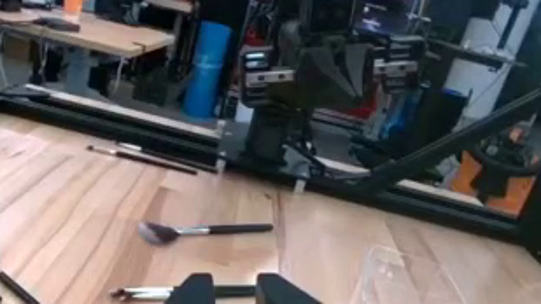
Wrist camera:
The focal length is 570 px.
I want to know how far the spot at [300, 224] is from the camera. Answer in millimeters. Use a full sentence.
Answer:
The spot at [300, 224] appears at a camera distance of 656mm.
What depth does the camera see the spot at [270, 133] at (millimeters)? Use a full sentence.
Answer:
Relative to the camera, the spot at [270, 133] sits at a depth of 759mm.
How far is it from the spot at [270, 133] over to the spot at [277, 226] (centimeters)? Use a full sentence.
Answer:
Going straight from the spot at [270, 133] to the spot at [277, 226] covers 16.6cm.
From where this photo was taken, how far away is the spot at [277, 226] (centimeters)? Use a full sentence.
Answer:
The distance between the lens and the spot at [277, 226] is 63.1cm.
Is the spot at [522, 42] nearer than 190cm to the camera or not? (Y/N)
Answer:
N
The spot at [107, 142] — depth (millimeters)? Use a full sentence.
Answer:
The spot at [107, 142] has a depth from the camera of 740mm.
